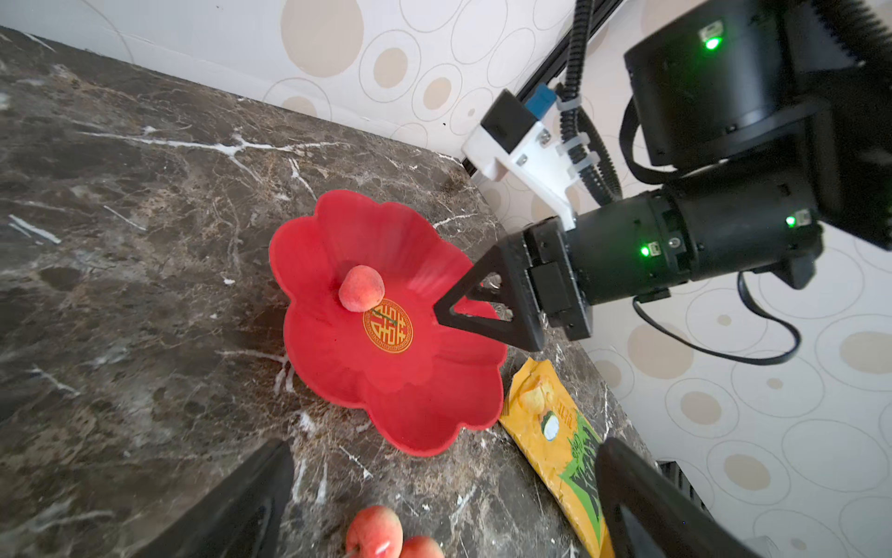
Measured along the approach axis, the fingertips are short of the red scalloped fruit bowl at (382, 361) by 17.3 centimeters.
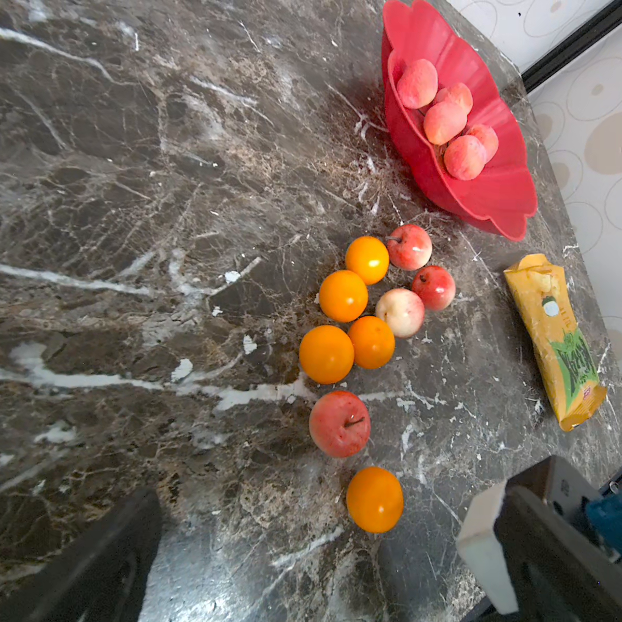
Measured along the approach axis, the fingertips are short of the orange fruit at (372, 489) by 7.2 centimeters.
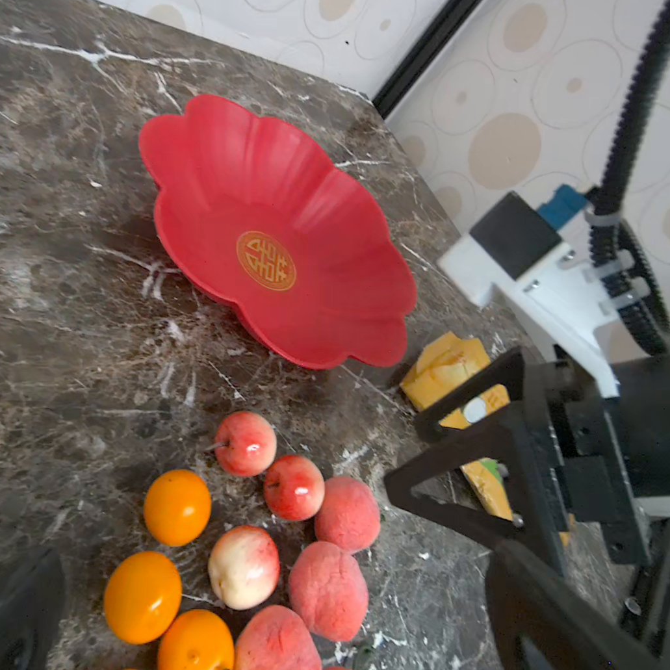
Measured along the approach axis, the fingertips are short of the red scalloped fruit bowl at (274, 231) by 33.8 centimeters.
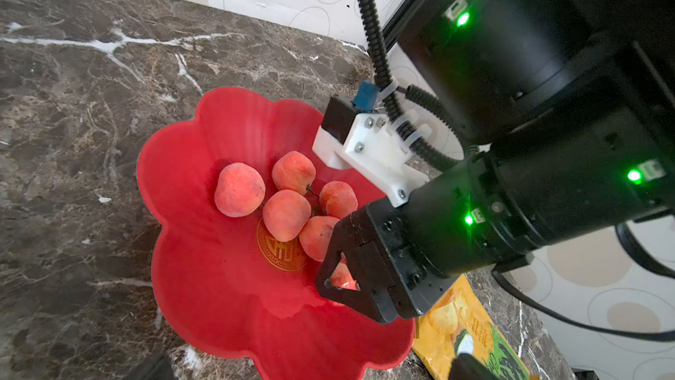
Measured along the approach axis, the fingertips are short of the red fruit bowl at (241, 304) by 9.9 centimeters.
